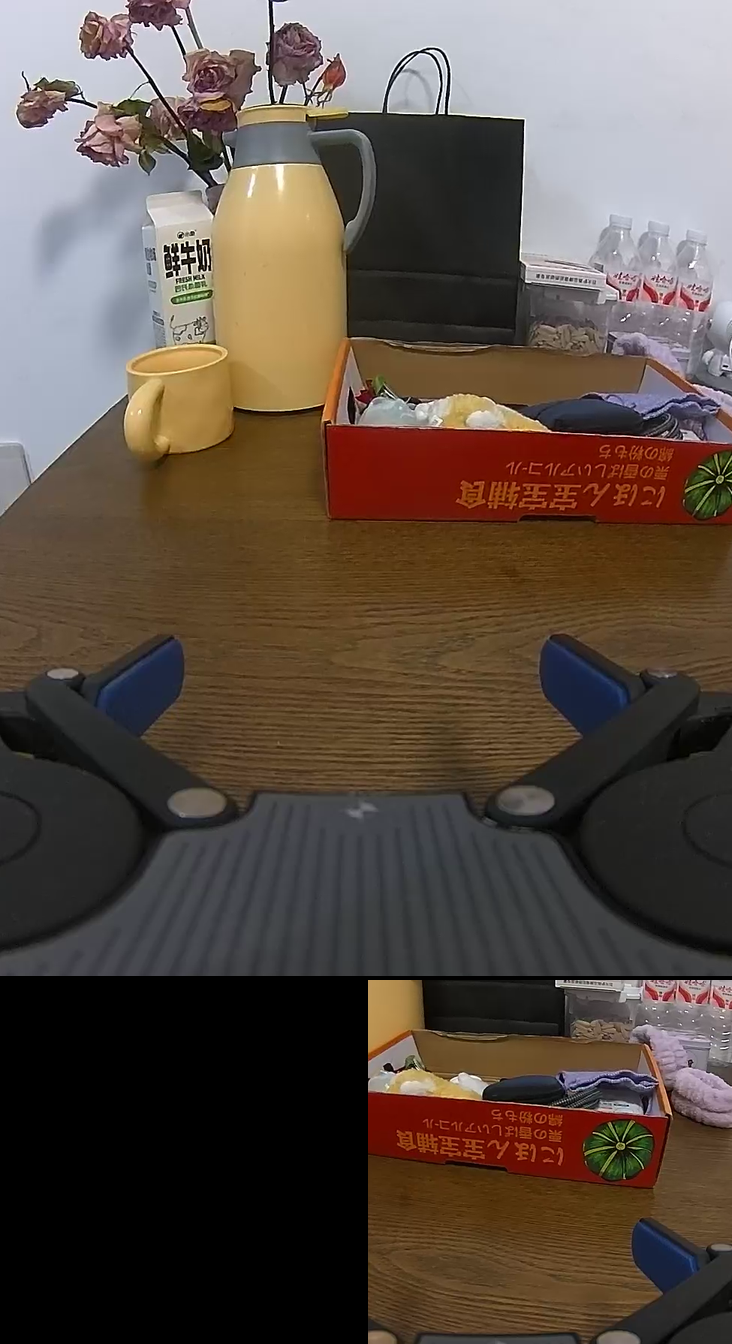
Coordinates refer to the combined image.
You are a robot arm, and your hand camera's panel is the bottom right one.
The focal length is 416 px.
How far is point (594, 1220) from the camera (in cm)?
30.8
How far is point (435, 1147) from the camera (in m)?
0.37
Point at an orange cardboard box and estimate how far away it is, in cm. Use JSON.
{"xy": [493, 1139], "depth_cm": 35.2}
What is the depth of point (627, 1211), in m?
0.32
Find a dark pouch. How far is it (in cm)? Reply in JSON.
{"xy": [525, 1090], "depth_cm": 36.4}
